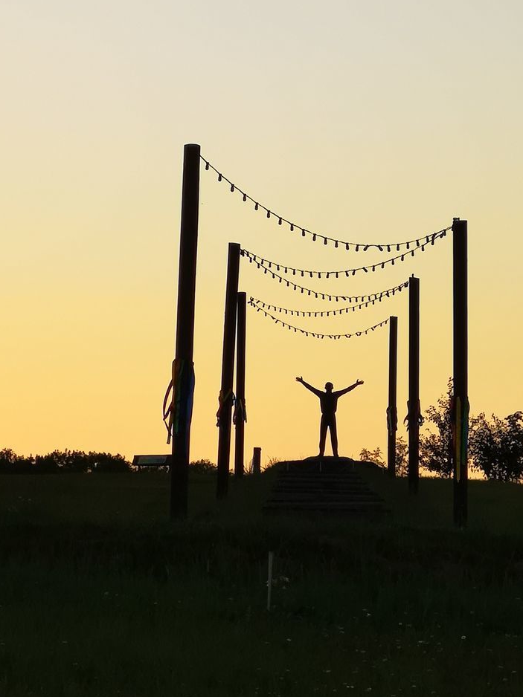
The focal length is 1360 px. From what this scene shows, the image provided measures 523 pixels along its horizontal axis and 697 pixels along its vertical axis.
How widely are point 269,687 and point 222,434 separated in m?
25.2

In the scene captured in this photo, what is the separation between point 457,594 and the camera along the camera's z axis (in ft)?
59.2

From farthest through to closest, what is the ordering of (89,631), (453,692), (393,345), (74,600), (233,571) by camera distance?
(393,345)
(233,571)
(74,600)
(89,631)
(453,692)

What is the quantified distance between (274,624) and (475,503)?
837 inches

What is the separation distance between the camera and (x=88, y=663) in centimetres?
1239

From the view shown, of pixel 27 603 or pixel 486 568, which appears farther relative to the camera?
pixel 486 568

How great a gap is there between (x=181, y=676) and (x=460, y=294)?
18.8 meters

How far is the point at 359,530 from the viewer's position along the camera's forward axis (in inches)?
926

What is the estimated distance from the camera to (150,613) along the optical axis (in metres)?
15.8

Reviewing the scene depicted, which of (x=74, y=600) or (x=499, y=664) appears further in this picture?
(x=74, y=600)

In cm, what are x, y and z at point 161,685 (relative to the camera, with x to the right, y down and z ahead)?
(-86, 292, 1181)

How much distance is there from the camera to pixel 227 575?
19.4 m

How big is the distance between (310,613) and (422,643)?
7.53 feet

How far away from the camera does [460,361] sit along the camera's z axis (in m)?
29.7

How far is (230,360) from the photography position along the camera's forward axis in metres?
38.8

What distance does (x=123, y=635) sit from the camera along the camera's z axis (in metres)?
14.0

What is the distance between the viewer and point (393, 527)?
24.7 meters

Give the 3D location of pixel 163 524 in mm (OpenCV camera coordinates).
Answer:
(-1704, 3067, 23678)

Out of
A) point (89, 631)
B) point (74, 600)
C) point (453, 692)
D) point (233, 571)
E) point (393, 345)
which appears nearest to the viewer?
point (453, 692)

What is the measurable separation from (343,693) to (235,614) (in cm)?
449

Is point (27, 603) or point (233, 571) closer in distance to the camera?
point (27, 603)

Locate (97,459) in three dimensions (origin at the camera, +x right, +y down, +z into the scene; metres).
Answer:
(-6.88, 4.66, 57.09)

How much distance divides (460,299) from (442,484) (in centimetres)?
1864
